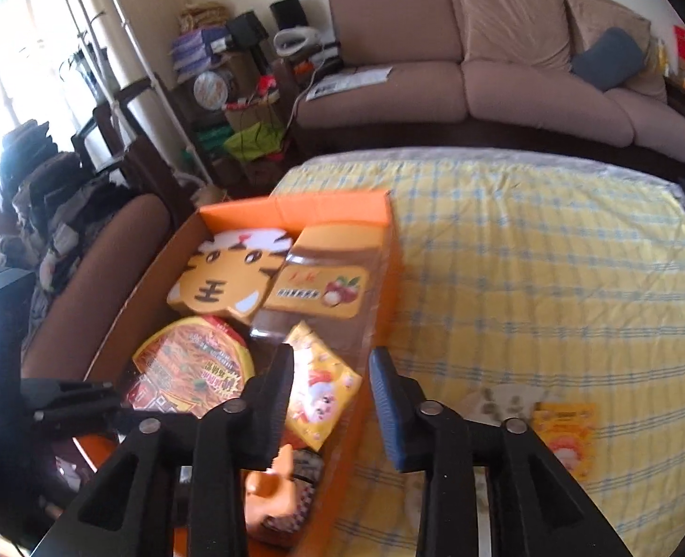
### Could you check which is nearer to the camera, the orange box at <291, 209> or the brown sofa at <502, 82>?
The orange box

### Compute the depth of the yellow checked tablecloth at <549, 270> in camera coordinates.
0.236 m

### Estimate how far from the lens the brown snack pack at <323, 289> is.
0.214 m

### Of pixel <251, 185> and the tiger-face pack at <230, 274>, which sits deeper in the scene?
Pixel <251, 185>

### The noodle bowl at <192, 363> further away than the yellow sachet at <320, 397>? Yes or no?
Yes

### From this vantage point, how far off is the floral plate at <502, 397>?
0.181 m

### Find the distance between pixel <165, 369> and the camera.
0.212 m

